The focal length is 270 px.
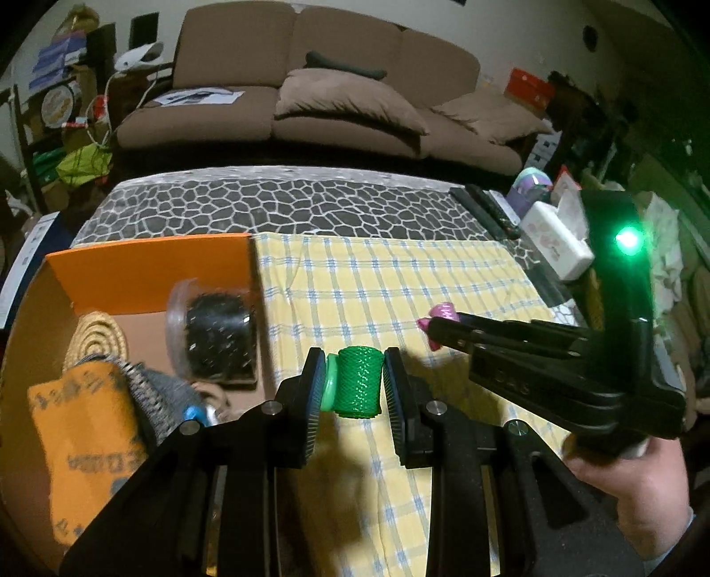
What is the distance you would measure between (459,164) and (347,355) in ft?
3.897

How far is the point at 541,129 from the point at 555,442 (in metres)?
1.538

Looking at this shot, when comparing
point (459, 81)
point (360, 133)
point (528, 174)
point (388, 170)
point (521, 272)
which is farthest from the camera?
point (459, 81)

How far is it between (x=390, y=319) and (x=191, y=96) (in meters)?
1.098

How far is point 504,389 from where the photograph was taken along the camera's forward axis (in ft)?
0.333

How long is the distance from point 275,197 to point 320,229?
0.328 feet

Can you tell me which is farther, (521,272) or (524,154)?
(524,154)

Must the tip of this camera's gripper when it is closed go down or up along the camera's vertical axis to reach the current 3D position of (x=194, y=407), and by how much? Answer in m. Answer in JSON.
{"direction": "down", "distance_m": 0.044}

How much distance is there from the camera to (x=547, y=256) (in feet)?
1.475

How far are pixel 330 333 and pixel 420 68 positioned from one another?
161.0 cm

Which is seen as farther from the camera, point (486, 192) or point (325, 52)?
point (325, 52)

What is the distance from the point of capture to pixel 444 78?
1221 mm

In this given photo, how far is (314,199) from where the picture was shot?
42.1 cm

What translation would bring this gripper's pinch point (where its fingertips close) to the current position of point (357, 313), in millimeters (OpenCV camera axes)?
(5, -6, 168)

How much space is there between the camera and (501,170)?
43.94 inches

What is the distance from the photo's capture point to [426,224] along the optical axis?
448 mm

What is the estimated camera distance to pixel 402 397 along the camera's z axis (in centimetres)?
8.5

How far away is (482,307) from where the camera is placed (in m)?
0.349

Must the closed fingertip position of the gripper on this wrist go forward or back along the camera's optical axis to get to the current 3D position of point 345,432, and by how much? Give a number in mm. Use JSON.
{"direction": "forward", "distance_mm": 81}

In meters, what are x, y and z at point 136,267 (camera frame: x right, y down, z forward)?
(-0.192, -0.016, 0.186)

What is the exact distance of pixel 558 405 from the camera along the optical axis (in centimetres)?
8.0

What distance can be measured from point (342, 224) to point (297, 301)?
0.521 ft

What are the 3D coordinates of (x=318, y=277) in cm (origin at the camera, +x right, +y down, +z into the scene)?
(-4.0, -1.0, 31.7)

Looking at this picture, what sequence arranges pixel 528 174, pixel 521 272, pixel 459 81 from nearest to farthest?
pixel 521 272 < pixel 528 174 < pixel 459 81

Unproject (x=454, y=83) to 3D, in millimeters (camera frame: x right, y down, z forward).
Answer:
(615, -1234, 1248)

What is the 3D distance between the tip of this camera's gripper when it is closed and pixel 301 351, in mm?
131
